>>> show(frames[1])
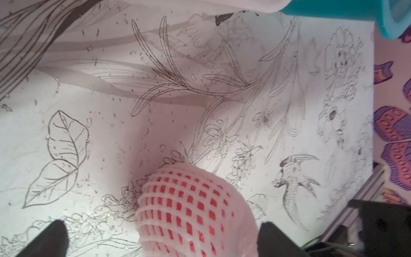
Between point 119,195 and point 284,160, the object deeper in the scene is point 284,160.
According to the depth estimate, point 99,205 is 173 mm from the camera.
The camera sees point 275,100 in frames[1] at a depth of 307 mm.
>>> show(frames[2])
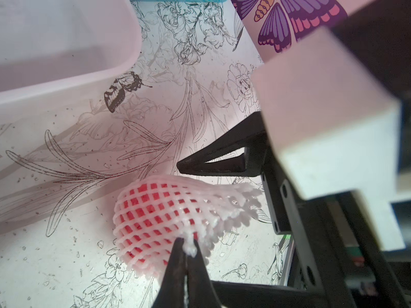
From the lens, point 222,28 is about 360 mm away.
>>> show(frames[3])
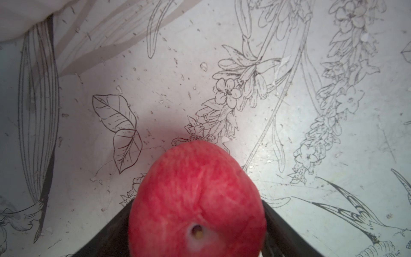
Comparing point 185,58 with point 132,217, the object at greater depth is point 185,58.
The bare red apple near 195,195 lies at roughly 60 mm from the camera.
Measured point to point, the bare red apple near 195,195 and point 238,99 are 81 mm apart.
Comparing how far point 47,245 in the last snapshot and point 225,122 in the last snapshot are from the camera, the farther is point 47,245 in the last snapshot.
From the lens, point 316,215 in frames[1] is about 435 mm away.
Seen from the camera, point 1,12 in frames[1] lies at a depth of 109 mm.
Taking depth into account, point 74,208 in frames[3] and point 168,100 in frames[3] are 132 mm apart.
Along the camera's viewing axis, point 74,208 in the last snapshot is 136 mm out.
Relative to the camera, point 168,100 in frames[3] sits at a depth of 118 mm.
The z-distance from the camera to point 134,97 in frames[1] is 177 mm.
